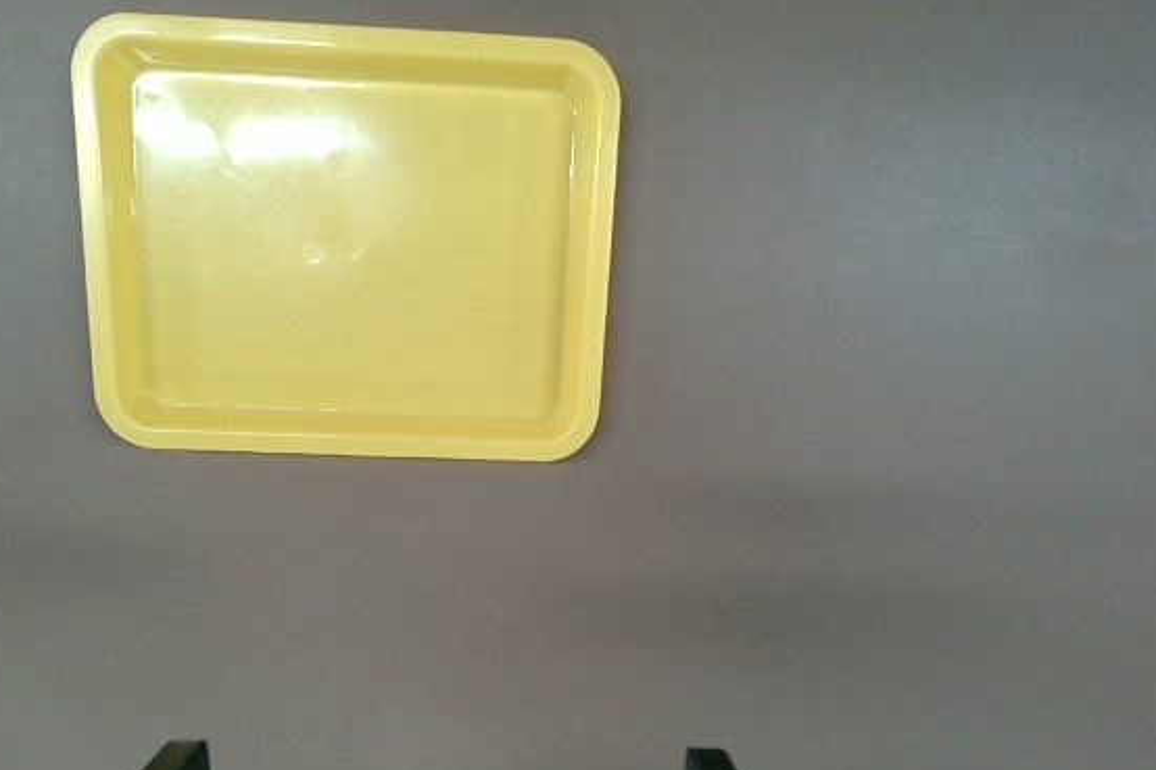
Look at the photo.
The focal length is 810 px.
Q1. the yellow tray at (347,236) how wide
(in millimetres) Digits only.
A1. 337

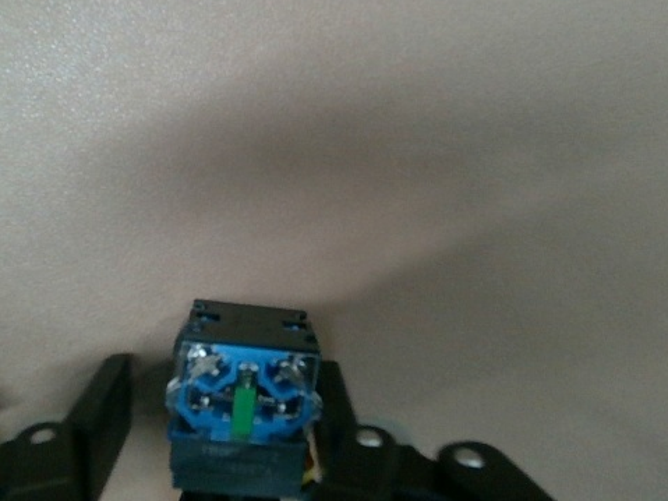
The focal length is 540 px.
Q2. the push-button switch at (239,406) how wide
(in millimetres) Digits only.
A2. 37

